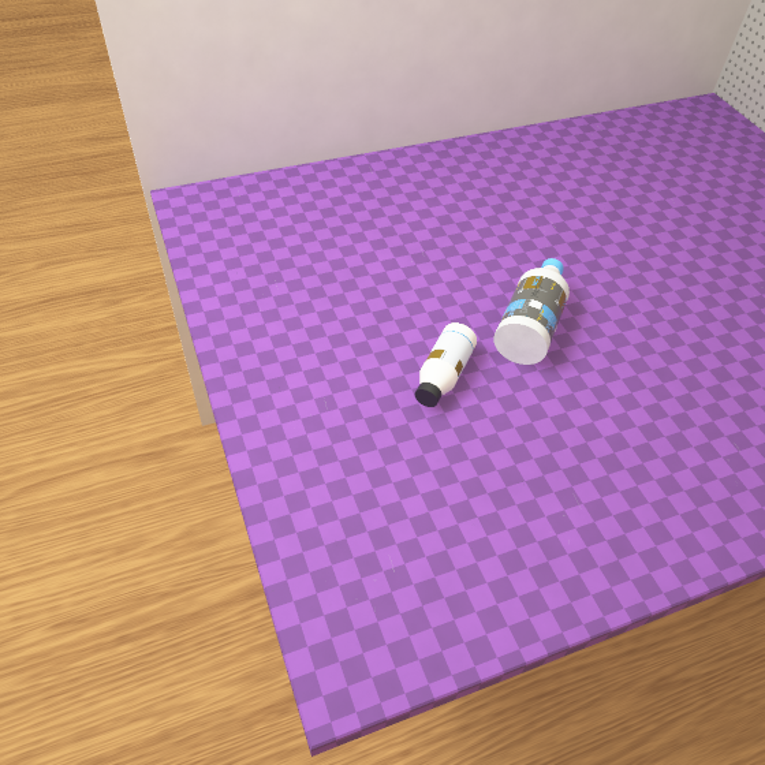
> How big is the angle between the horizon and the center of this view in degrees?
50
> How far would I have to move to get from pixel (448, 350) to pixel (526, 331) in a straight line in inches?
3.9
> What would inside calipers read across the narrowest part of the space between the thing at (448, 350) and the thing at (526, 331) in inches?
0.8
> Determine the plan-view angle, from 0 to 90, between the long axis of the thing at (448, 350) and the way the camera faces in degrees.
22
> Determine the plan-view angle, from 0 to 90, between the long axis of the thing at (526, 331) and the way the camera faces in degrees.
20
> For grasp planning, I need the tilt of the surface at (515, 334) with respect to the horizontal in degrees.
90
